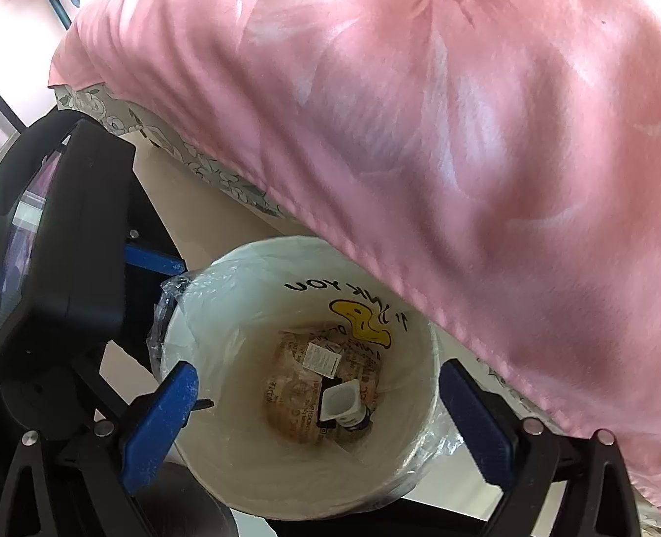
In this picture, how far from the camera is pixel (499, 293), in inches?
It's about 3.7 in away.
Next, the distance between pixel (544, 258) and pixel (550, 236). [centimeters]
About 0.8 cm, straight-line.
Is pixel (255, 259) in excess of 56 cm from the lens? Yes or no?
no
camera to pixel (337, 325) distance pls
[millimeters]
It's about 459 mm away.
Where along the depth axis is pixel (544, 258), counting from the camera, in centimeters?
Its depth is about 7.2 cm.
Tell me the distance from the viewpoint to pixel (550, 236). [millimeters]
Pixel (550, 236) sits about 68 mm away.
